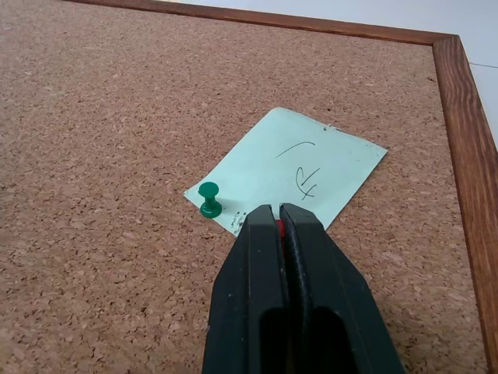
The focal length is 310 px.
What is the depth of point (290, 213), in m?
0.092
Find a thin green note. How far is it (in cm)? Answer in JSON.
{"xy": [292, 173], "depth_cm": 12.1}
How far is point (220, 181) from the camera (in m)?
0.119
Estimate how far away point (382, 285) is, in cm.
9.2
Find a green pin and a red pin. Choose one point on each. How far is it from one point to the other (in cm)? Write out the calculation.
Green pin: at (208, 199), depth ≈ 10.4 cm
Red pin: at (279, 226), depth ≈ 9.0 cm
Gap in the image plane ≈ 2.4 cm
Depth gap = 10.4 - 9.0 = 1.4 cm
Distance = sqrt(gap in the image plane^2 + depth gap^2) = sqrt(2.4^2 + 1.4^2) = 2.8 cm
